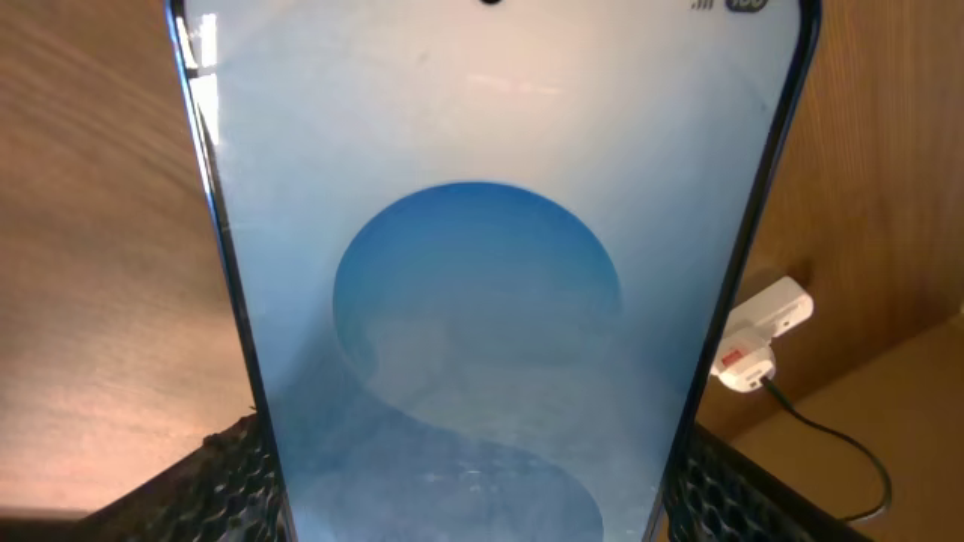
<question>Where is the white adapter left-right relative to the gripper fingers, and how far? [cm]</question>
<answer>right 26.5 centimeters</answer>
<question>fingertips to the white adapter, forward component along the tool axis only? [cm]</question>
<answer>31.1 centimeters</answer>
